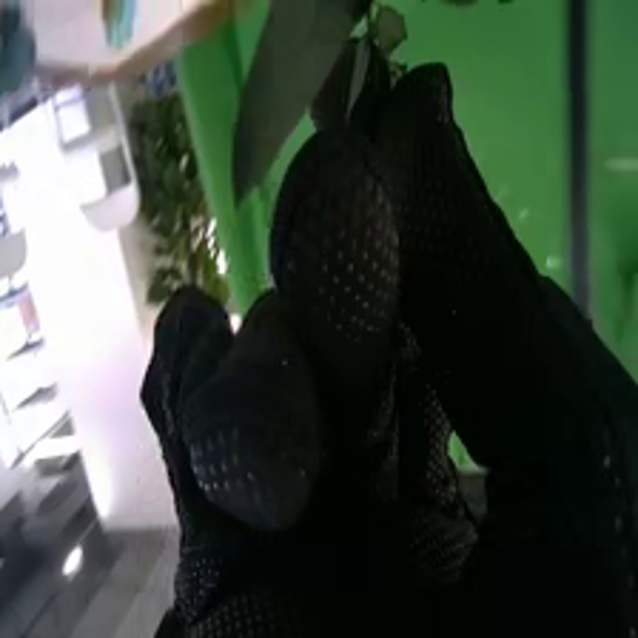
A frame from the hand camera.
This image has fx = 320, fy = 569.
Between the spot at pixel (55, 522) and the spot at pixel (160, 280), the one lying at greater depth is the spot at pixel (55, 522).
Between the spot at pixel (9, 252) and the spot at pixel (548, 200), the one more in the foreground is the spot at pixel (548, 200).
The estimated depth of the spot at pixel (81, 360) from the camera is 287 centimeters.
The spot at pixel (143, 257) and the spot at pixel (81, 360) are 83 centimeters apart.
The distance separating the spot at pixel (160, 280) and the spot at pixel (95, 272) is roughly 52 centimeters.
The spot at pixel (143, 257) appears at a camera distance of 274 centimeters.
